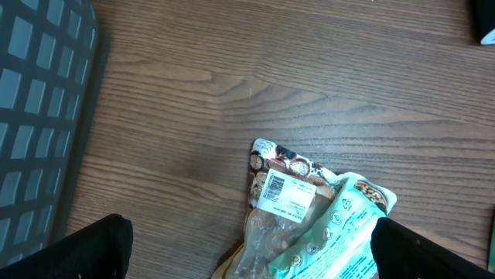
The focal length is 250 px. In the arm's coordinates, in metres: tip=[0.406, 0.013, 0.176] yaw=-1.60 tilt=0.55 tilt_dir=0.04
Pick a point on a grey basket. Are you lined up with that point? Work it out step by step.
Grey basket: pixel (49, 27)
Spot straight below the gripper: (254, 189)
Gap right in the image ≈ -0.156 m
Gap up in the image ≈ 0.126 m
Image right, in the arm's axes = (cos(yaw), sin(yaw)) = (cos(-1.60), sin(-1.60)) = (-0.029, -1.000)
Image up, in the arm's axes = (-sin(yaw), cos(yaw)) = (1.000, -0.029)
Move = gap right × image right + gap up × image up = -0.156 × (-0.029, -1.000) + 0.126 × (1.000, -0.029) = (0.131, 0.152) m
Goal = tip + move = (0.406, 0.013) + (0.131, 0.152) = (0.537, 0.165) m
Length of the move = √(0.131² + 0.152²) = 0.201 m
Lined up (within 0.02 m)? 0.201 ≥ 0.02, so no
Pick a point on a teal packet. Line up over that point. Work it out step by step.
Teal packet: pixel (329, 254)
Spot straight below the gripper: (254, 189)
Gap right in the image ≈ 0.068 m
Gap up in the image ≈ -0.054 m
Image right, in the arm's axes = (cos(yaw), sin(yaw)) = (cos(-1.60), sin(-1.60)) = (-0.029, -1.000)
Image up, in the arm's axes = (-sin(yaw), cos(yaw)) = (1.000, -0.029)
Move = gap right × image right + gap up × image up = 0.068 × (-0.029, -1.000) + (-0.054) × (1.000, -0.029) = (-0.056, -0.066) m
Goal = tip + move = (0.406, 0.013) + (-0.056, -0.066) = (0.350, -0.053) m
Length of the move = √((-0.056)² + (-0.066)²) = 0.087 m
Lined up before moving (within 0.02 m)? 0.087 ≥ 0.02, so no
